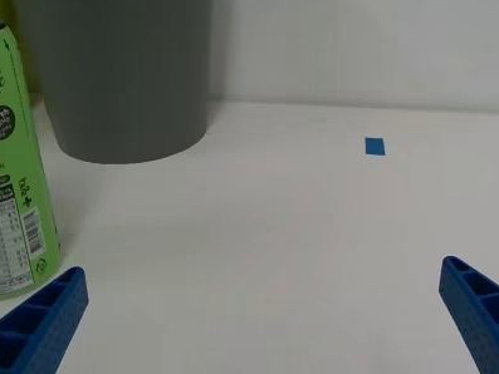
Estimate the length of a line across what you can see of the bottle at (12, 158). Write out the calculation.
Real span ≈ 16.1 cm
Opposite edges: (12, 32), (12, 296)
Apparent span = 296 - 32 = 264 px
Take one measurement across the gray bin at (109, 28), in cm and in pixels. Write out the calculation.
Real span ≈ 16.5 cm
Opposite edges: (21, 32), (210, 32)
Apparent span = 210 - 21 = 189 px
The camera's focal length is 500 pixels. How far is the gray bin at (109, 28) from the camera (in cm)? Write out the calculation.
Depth = focal length · real span / apparent span = 500 · 16.5 / 189 = 43.7 cm
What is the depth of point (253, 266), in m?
0.338
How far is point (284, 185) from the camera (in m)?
0.437
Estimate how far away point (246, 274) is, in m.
0.331
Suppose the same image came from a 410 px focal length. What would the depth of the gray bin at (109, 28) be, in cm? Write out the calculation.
Depth = focal length · real span / apparent span = 410 · 16.5 / 189 = 35.8 cm
